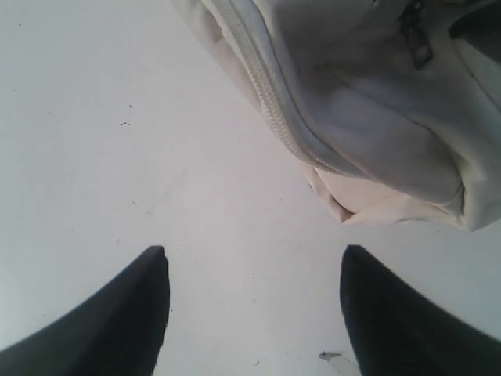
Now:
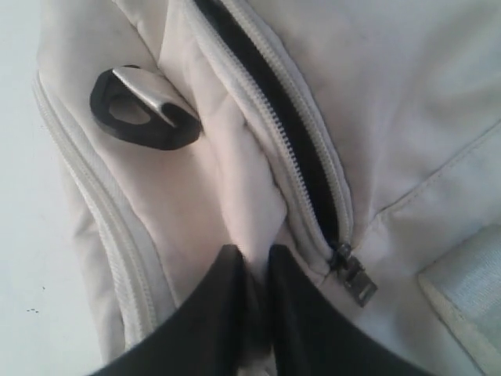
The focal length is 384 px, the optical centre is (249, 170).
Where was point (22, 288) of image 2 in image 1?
[111, 109]
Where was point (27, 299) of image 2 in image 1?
[116, 117]
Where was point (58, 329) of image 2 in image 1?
[146, 138]
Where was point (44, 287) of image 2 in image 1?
[129, 107]
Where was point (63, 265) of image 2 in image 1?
[141, 88]
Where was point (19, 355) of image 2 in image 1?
[118, 159]
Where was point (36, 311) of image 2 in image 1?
[126, 126]
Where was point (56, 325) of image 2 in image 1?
[144, 135]
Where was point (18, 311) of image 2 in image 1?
[111, 127]
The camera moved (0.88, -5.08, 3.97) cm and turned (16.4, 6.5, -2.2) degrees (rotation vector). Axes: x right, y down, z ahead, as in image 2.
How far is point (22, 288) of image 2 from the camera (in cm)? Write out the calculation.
Same point in image 1: (111, 109)
Lens distortion: small
Corrected for the turn = (111, 109) rotated by (-16.4, -6.5, 2.2) degrees = (61, 213)
Parallax in y = 213 - 288 = -75 px
Pixels from centre = 213 - 170 = 43 px
Depth = (focal length * move down - pixels from centre * move ahead) / parallax = (384 * (-5.08) - 43 * 3.97) / (-75) = (-1950.72 - 170.71) / (-75) = -2121.43 / (-75) = 28.3 cm
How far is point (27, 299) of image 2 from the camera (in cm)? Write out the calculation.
Same point in image 1: (116, 117)
Lens distortion: small
Corrected for the turn = (116, 117) rotated by (-16.4, -6.5, 2.2) degrees = (65, 222)
Parallax in y = 222 - 299 = -77 px
Pixels from centre = 222 - 170 = 52 px
Depth = (focal length * move down - pixels from centre * move ahead) / parallax = (384 * (-5.08) - 52 * 3.97) / (-77) = (-1950.72 - 206.44) / (-77) = -2157.16 / (-77) = 28.0 cm
